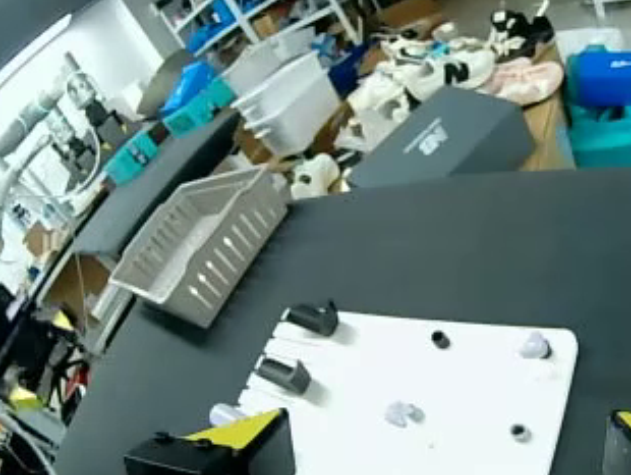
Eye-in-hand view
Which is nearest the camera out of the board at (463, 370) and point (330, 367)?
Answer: the board at (463, 370)
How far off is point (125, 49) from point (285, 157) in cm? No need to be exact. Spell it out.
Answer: three hundred sixty-eight centimetres
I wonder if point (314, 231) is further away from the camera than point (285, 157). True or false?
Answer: false
